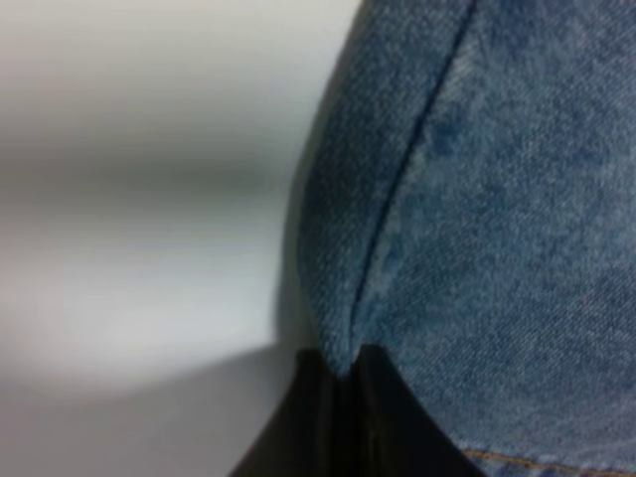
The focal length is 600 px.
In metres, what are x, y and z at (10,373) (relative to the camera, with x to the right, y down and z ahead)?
(-0.056, 0.024, 0.110)

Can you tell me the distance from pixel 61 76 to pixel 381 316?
6.8 centimetres

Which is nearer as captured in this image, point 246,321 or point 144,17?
point 144,17

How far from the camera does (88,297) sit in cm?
10.6

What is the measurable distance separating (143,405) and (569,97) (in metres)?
0.099

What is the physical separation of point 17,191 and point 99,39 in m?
0.027

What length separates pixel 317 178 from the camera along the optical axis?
102 mm

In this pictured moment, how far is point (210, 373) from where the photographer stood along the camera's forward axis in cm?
12.3

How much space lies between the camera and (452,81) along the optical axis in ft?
0.321

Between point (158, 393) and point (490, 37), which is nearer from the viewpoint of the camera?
point (490, 37)

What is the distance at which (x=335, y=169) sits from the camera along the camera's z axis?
10.1 centimetres

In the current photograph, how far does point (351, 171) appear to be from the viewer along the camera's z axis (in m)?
0.101

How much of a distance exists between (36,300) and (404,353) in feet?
0.228

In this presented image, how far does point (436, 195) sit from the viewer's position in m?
0.107

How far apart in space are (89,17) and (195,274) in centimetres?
4.6

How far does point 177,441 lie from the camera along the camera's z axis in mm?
131

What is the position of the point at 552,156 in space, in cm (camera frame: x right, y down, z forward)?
(4.2, -1.5, 11.0)

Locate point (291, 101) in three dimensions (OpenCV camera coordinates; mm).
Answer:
(-5, -22, 96)

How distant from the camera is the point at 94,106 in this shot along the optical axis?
89 millimetres

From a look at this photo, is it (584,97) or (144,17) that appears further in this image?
(584,97)

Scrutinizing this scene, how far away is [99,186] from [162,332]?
32 mm
